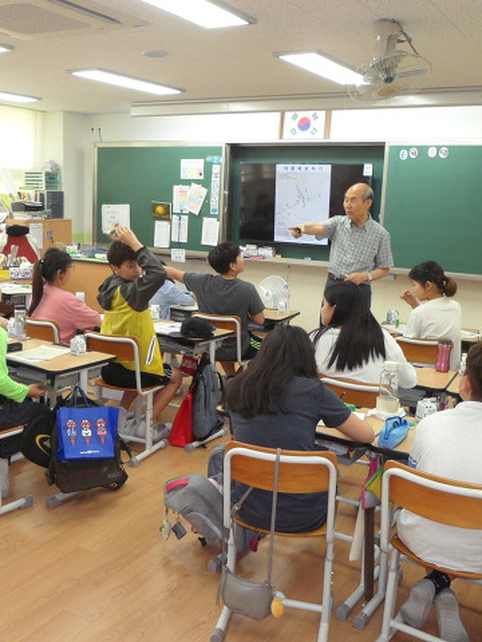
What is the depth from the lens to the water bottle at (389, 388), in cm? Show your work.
Opposite edges: (388, 361), (388, 415)
True span parallel to the image plane ≈ 24.7 cm
Apparent span = 415 - 361 = 54 px
Focal length ≈ 660 px
Distance from the camera = focal length * true span / apparent span = 660 * 24.7 / 54 = 301.9 cm
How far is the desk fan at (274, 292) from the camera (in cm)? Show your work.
Opposite edges: (272, 275), (272, 309)
True span parallel to the image plane ≈ 35.7 cm
Apparent span = 309 - 275 = 34 px
Distance from the camera = focal length * true span / apparent span = 660 * 35.7 / 34 = 693.0 cm
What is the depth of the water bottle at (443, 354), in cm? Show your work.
Opposite edges: (445, 339), (442, 372)
True span parallel to the image plane ≈ 18.4 cm
Apparent span = sqrt((445 - 442)^2 + (372 - 339)^2) = 33 px
Distance from the camera = focal length * true span / apparent span = 660 * 18.4 / 33 = 368.0 cm
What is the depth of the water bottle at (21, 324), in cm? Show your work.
Opposite edges: (20, 307), (20, 338)
True span parallel to the image plane ≈ 20.6 cm
Apparent span = 338 - 307 = 31 px
Distance from the camera = focal length * true span / apparent span = 660 * 20.6 / 31 = 438.6 cm
